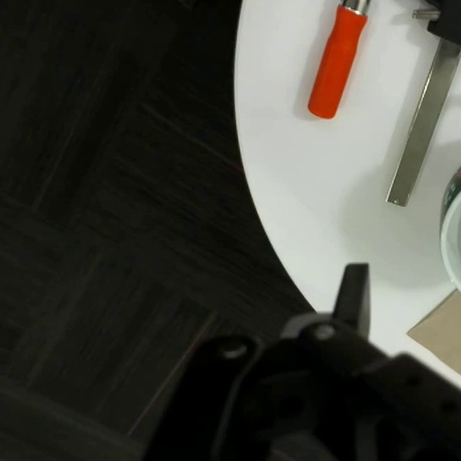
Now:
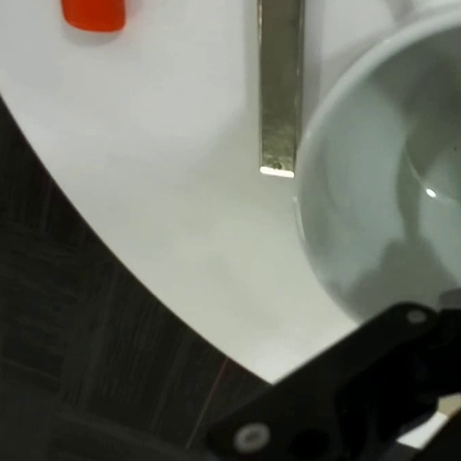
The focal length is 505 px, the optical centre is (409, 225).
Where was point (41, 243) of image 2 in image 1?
[35, 220]
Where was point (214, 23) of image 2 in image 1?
[381, 121]
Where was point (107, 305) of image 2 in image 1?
[87, 286]
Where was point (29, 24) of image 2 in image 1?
[276, 104]
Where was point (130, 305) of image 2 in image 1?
[110, 288]
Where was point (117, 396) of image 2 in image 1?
[74, 376]
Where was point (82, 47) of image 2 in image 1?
[302, 120]
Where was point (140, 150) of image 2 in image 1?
[313, 178]
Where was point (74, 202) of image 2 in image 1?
[260, 202]
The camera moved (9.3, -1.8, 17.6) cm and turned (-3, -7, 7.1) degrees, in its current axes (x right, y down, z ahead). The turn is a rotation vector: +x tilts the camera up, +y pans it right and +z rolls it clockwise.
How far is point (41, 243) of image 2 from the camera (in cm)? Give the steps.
Same point in image 1: (35, 220)
Lens distortion: small
Corrected for the turn = (35, 220) rotated by (3, 7, -7.1) degrees = (123, 234)
Shift in x = 123 − 41 = 82 px
Pixels from centre = 123 − 409 = -286 px
Depth = (focal length × move right − pixels from centre × move ahead) ÷ shift = (505 × 9.3 − (-286) × 17.6) ÷ 82 = (4696.5 − (-5033.6)) ÷ 82 = 9730.1 ÷ 82 = 118.7 cm
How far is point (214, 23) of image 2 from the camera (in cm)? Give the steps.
Same point in image 1: (381, 121)
Lens distortion: small
Corrected for the turn = (381, 121) rotated by (3, 7, -7.1) degrees = (428, 94)
Shift in x = 428 − 214 = 214 px
Pixels from centre = 428 − 409 = 19 px
Depth = (focal length × move right − pixels from centre × move ahead) ÷ shift = (505 × 9.3 − 19 × 17.6) ÷ 214 = (4696.5 − 334.4) ÷ 214 = 4362.1 ÷ 214 = 20.4 cm
